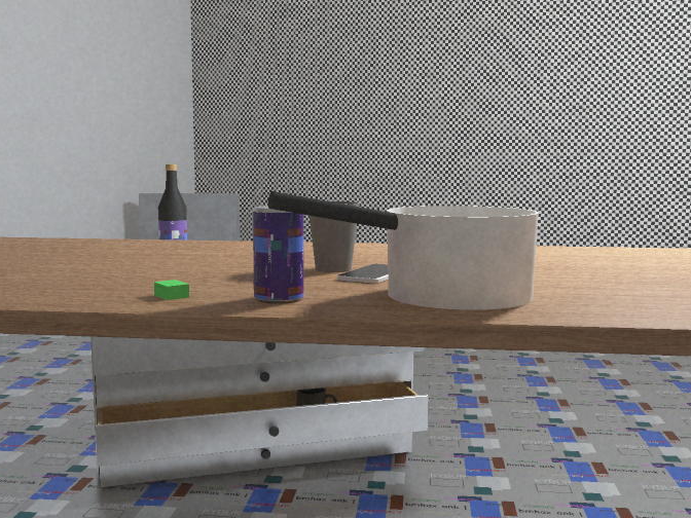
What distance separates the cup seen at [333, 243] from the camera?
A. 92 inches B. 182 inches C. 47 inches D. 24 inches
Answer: C
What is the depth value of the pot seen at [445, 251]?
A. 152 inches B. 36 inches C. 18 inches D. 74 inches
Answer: B
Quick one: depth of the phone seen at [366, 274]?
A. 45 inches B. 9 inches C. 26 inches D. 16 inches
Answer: A
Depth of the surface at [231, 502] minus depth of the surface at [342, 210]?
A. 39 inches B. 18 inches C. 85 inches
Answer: A
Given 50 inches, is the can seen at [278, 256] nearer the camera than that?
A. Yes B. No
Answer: A
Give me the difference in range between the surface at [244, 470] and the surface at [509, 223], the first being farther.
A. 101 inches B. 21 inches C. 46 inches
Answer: C
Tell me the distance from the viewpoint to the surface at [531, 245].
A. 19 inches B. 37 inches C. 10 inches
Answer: B
